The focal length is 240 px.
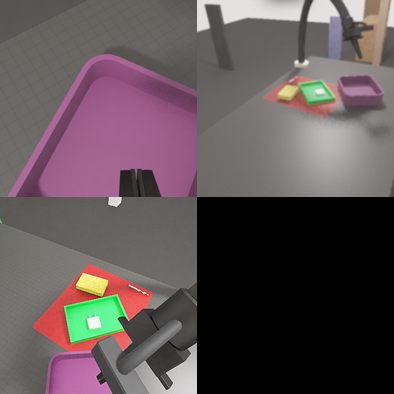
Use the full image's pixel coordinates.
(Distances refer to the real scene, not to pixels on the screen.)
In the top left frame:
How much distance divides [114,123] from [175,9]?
0.675ft

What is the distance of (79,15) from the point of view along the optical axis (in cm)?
36.2

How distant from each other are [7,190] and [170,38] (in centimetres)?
29.4

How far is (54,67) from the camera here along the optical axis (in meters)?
0.34

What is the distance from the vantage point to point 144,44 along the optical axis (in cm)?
34.4

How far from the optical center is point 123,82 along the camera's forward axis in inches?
12.63

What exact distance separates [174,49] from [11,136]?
25.0cm

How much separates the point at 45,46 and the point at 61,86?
0.07 meters

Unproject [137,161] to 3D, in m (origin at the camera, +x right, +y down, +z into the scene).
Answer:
(0.048, 0.076, 0.287)

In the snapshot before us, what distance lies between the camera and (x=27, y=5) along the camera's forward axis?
3.775ft

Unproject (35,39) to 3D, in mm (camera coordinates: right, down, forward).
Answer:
(-91, -85, 350)

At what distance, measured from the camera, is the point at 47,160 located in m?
0.28

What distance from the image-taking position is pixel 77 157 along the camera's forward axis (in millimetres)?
290

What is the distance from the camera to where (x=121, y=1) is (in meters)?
0.37
